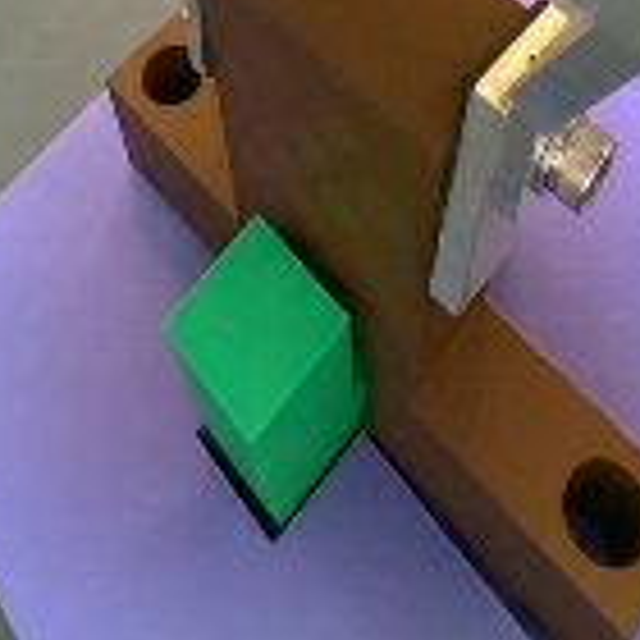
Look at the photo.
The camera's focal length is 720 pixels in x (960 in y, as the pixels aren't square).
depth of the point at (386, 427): 0.200 m.
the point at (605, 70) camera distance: 0.099 m.
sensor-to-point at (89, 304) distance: 0.225 m.
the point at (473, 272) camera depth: 0.133 m.
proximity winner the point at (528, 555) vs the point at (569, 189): The point at (569, 189).
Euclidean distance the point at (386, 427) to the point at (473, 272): 0.073 m.
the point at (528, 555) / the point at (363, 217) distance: 0.079 m.
